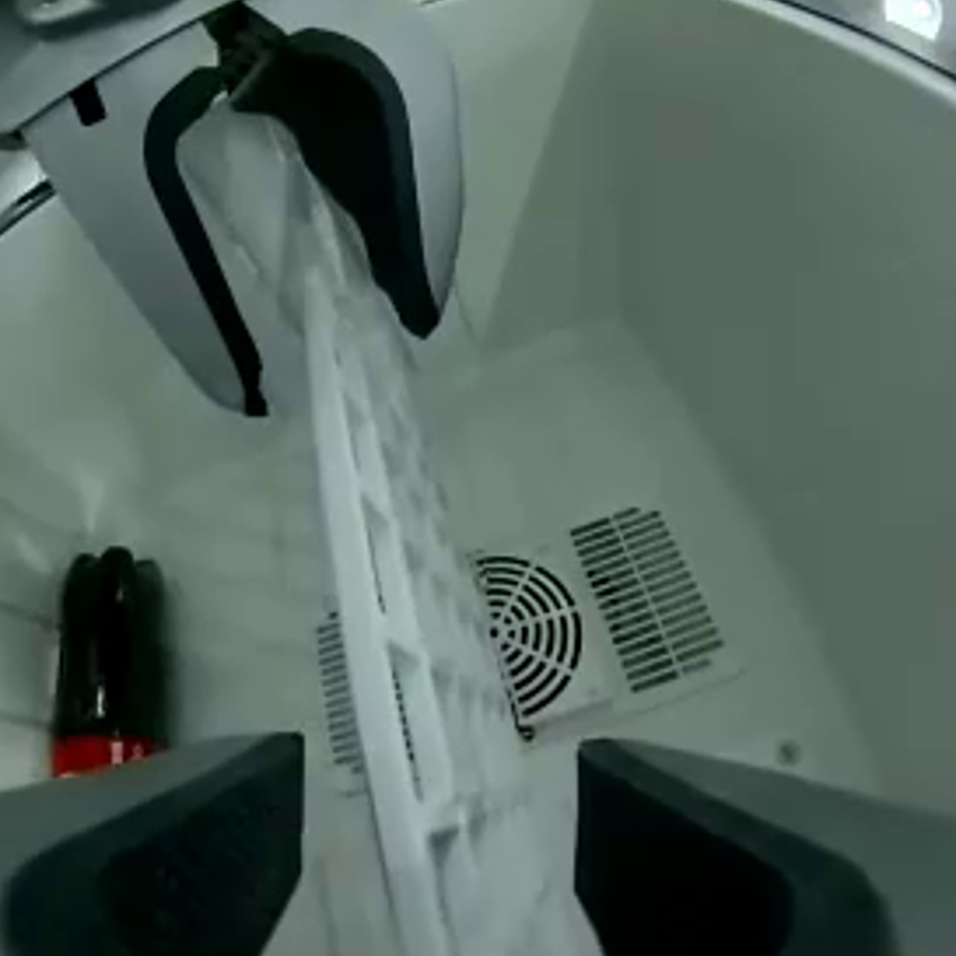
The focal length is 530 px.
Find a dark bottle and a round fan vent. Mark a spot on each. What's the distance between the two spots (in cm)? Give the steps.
Dark bottle: at (117, 593), depth ≈ 28.0 cm
Round fan vent: at (537, 611), depth ≈ 24.8 cm
Gap across the image ≈ 23.4 cm
Depth gap = 28.0 − 24.8 = 3.2 cm
Straight-line distance = √(gap across the image² + depth gap²) = √(23.4² + 3.2²) = 23.6 cm
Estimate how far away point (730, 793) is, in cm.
6.1
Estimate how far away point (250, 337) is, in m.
0.14
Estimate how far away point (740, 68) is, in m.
0.12
